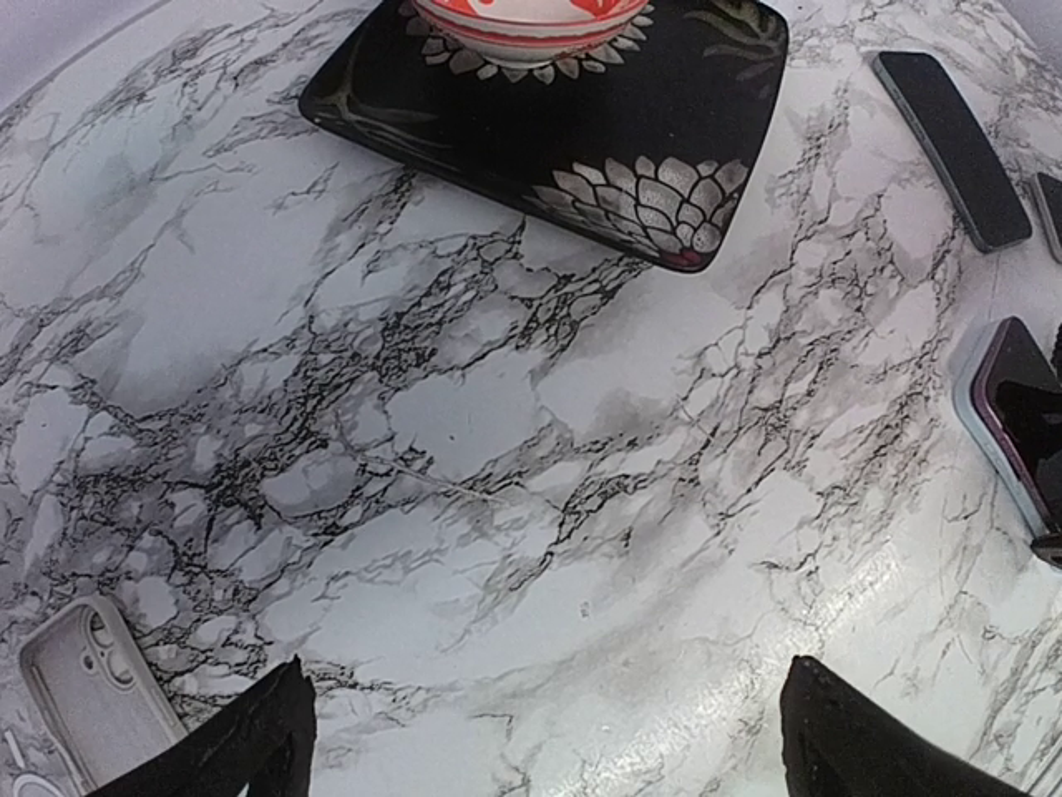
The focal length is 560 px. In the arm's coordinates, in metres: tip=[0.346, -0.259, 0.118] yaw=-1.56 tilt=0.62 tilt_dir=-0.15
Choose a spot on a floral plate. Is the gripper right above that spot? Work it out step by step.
Floral plate: pixel (624, 141)
Spot straight below the gripper: (515, 606)
Error right in the image ≈ 0.050 m
Error up in the image ≈ 0.194 m
Image right, in the arm's axes = (cos(yaw), sin(yaw)) = (cos(-1.56), sin(-1.56)) = (0.011, -1.000)
Image up, in the arm's axes = (-sin(yaw), cos(yaw)) = (1.000, 0.011)
Move = error right × image right + error up × image up = 0.050 × (0.011, -1.000) + 0.194 × (1.000, 0.011) = (0.195, -0.048) m
Goal = tip + move = (0.346, -0.259) + (0.195, -0.048) = (0.541, -0.307) m
Length of the move = √(0.195² + (-0.048)²) = 0.201 m
Lined up (within 0.02 m)? 0.201 ≥ 0.02, so no
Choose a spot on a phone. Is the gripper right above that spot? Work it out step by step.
Phone: pixel (916, 82)
Spot straight below the gripper: (515, 606)
Error right in the image ≈ 0.259 m
Error up in the image ≈ 0.288 m
Image right, in the arm's axes = (cos(yaw), sin(yaw)) = (cos(-1.56), sin(-1.56)) = (0.011, -1.000)
Image up, in the arm's axes = (-sin(yaw), cos(yaw)) = (1.000, 0.011)
Move = error right × image right + error up × image up = 0.259 × (0.011, -1.000) + 0.288 × (1.000, 0.011) = (0.291, -0.256) m
Goal = tip + move = (0.346, -0.259) + (0.291, -0.256) = (0.637, -0.515) m
Length of the move = √(0.291² + (-0.256)²) = 0.388 m
Lined up (within 0.02 m)? 0.388 ≥ 0.02, so no
